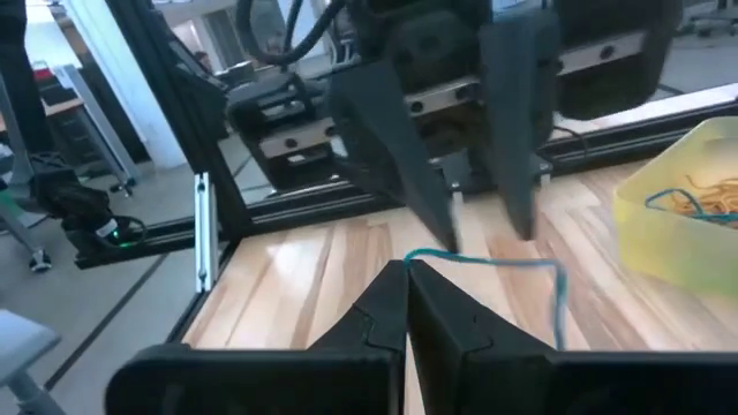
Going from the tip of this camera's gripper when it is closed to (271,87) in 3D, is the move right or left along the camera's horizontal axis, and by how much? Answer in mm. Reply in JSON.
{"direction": "left", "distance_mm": 54}

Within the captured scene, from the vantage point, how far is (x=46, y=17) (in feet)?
10.799

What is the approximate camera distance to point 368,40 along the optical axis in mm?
160

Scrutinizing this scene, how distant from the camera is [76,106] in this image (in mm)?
3389

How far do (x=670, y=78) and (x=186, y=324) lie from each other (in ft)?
11.868

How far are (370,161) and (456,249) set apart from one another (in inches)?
2.48

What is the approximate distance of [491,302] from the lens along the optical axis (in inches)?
12.60

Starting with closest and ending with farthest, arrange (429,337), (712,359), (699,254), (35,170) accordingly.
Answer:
(712,359) < (429,337) < (699,254) < (35,170)

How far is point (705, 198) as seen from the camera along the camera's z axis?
346 millimetres

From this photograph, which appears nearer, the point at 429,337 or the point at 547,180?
the point at 429,337

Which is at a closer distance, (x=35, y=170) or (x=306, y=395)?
(x=306, y=395)

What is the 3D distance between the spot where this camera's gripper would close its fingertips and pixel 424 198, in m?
0.025

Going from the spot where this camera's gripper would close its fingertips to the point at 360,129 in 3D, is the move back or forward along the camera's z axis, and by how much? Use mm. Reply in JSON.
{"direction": "forward", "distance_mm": 38}

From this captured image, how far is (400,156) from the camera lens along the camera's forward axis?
13.0 cm

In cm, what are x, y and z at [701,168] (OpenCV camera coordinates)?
(32.1, -4.1, 36.0)

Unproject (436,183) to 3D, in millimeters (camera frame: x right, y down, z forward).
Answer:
(21, -9, 122)

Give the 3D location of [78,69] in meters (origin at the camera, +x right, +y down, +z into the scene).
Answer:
(-2.707, -1.303, 3.425)

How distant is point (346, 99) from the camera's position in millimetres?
143

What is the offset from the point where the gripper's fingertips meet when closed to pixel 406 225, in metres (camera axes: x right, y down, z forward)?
(0.032, -0.001, 0.349)

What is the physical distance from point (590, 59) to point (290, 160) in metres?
0.143

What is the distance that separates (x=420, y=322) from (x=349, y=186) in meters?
0.473

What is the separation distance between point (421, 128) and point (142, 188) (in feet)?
13.066

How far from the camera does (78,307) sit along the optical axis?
2031mm

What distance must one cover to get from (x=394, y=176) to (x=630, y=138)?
491mm

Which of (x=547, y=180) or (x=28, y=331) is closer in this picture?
(x=547, y=180)

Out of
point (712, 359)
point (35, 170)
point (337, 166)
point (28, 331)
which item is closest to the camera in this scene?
point (712, 359)

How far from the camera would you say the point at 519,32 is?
132 mm
